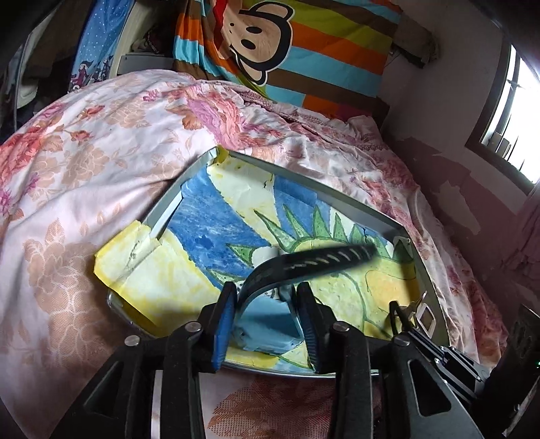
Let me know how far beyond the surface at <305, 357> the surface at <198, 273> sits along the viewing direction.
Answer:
2.1 centimetres.
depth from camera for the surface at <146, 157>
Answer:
19.0 centimetres.
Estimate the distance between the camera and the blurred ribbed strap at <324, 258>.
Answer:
8.6 centimetres.
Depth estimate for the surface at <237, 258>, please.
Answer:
19.2 centimetres.
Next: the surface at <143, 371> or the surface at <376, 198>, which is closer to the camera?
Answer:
The surface at <143, 371>.
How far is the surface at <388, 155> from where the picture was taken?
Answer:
104.3 centimetres.
